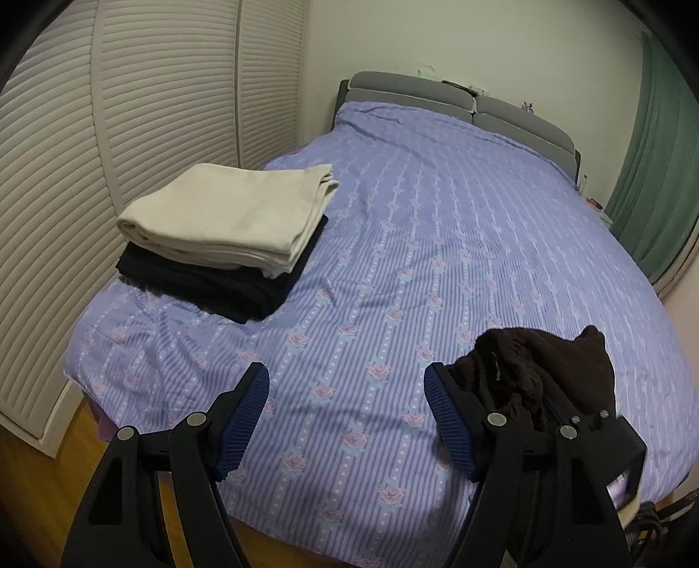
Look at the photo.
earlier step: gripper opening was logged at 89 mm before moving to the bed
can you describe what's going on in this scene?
it's a bedroom seen from above a gripper, with a big bed under a purple striped floral cover. a cream folded cloth sits on a black one at the left, and a dark brown crumpled cloth is near the gripper on the right. there are white slatted doors on the left and a green curtain on the right.
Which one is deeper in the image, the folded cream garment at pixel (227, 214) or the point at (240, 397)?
Probably the folded cream garment at pixel (227, 214).
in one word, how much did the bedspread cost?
unknown
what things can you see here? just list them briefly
bed, headboard, folded cloths, crumpled dark cloth, slatted doors, curtain, gripper
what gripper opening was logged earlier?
89 mm
